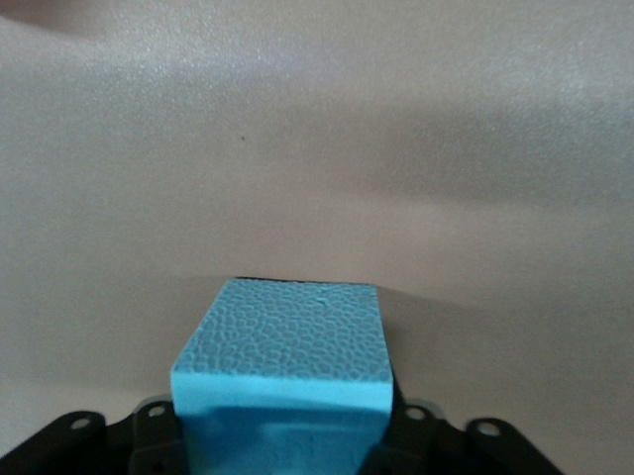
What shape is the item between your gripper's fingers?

a rectangular block

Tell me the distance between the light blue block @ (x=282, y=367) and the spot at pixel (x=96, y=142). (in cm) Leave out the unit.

10.9

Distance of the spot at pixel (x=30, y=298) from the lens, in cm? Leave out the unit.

17.1

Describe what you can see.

A blue block with a pebbly textured face is between the black fingers of my gripper, in front of a plain, slightly shiny greyish surface.

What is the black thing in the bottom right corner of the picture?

part of your gripper

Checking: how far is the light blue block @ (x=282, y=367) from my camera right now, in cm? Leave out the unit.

10.7

